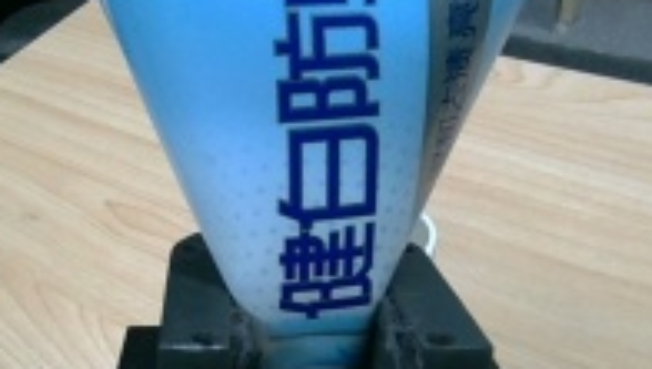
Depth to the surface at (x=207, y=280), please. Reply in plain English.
Measured from the camera, the surface at (x=207, y=280) is 3.5 in away.
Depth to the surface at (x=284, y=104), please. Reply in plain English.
Measured from the camera, the surface at (x=284, y=104) is 2.8 in away.
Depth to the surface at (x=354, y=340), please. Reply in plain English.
Measured from the camera, the surface at (x=354, y=340) is 3.4 in away.
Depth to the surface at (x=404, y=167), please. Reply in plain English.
Measured from the camera, the surface at (x=404, y=167) is 3.0 in away.
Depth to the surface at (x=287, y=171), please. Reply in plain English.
Measured from the camera, the surface at (x=287, y=171) is 2.9 in away.
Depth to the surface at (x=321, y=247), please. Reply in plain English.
Measured from the camera, the surface at (x=321, y=247) is 3.1 in away.
